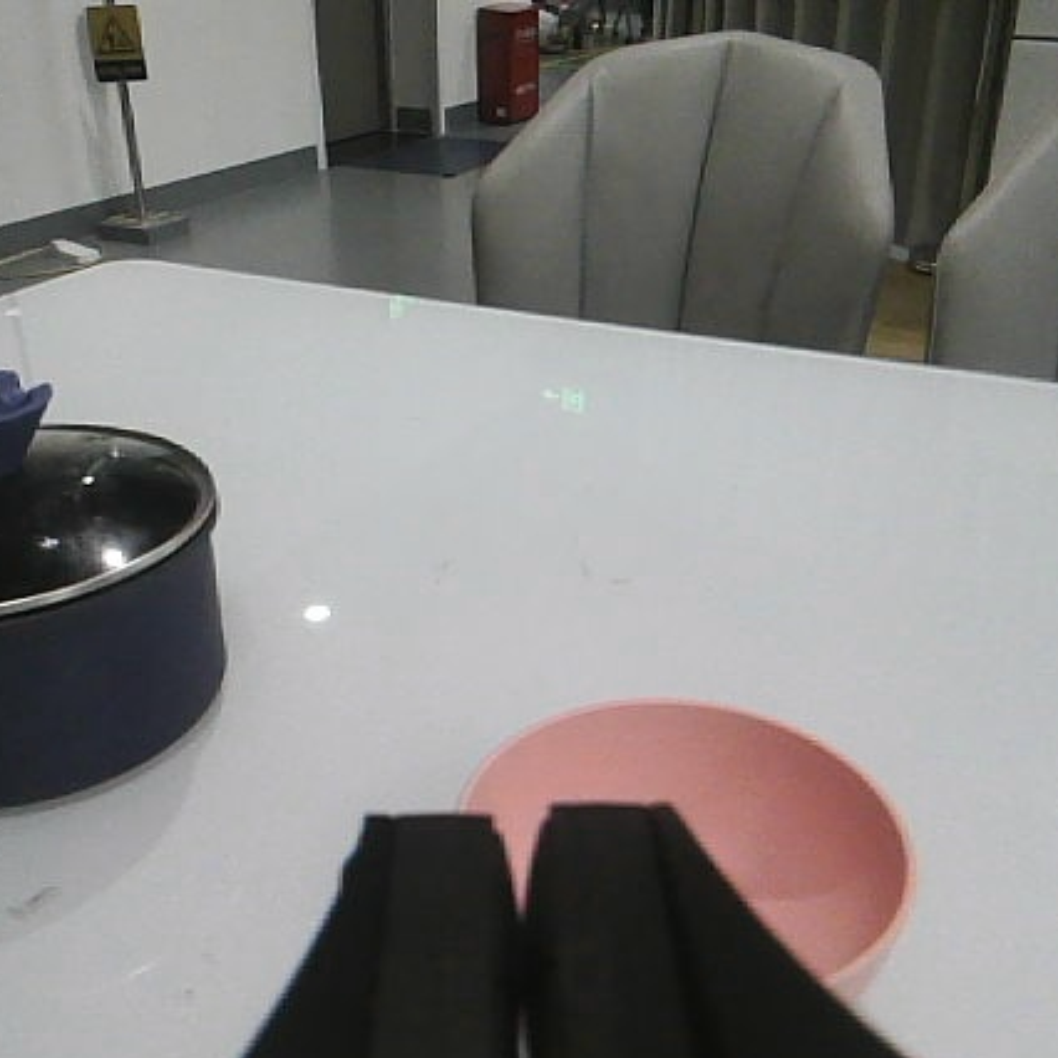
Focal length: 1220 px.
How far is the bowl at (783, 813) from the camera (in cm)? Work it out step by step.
Physical size: about 13.3 cm
Edges: (487, 759), (910, 888)
Size in pixels = sqrt((910 - 487)^2 + (888 - 759)^2) = 442 px
Depth = focal length * physical size / size in pixels = 1220 * 13.3 / 442 = 36.7 cm
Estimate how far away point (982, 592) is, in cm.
60.9
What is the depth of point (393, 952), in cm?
8.9
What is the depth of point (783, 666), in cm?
55.1
